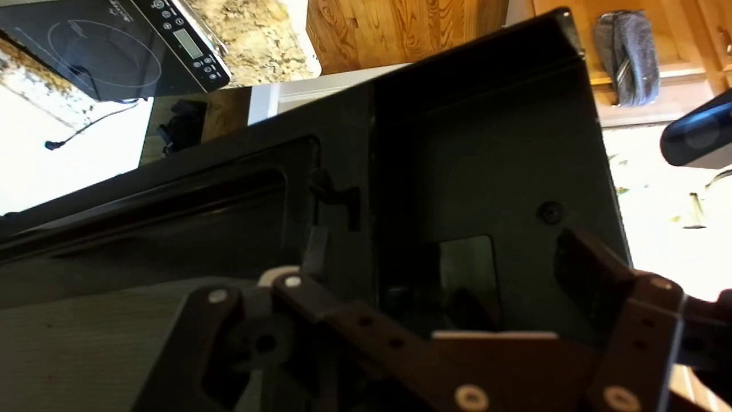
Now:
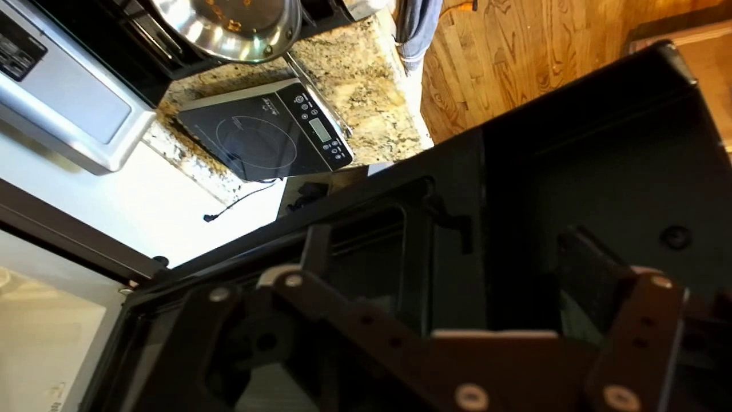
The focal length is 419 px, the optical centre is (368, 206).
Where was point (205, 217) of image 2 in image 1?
[46, 144]
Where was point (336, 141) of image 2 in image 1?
[209, 57]
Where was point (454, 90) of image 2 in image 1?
[343, 4]
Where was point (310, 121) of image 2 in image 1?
[174, 32]
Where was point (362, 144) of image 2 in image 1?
[241, 63]
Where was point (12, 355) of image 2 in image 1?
out of view
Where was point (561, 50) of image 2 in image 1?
out of view
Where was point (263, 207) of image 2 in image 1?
[126, 131]
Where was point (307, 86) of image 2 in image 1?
out of view
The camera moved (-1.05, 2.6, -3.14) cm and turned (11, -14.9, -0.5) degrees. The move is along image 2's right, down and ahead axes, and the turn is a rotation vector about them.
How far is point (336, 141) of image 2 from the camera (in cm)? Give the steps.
Match in image 1: (209, 57)
Lens distortion: small
Corrected for the turn = (209, 57) rotated by (-11, 14.9, 0.5) degrees = (330, 148)
Parallax in y = 148 − 141 = 7 px, too small to triangulate
Depth by eye ≈ 103.1 cm
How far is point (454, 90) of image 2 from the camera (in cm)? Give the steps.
Match in image 1: (343, 4)
Lens distortion: small
Corrected for the turn = (343, 4) rotated by (-11, 14.9, 0.5) degrees = (453, 94)
Parallax in y = 94 − 90 = 4 px, too small to triangulate
Depth by eye ≈ 216.4 cm
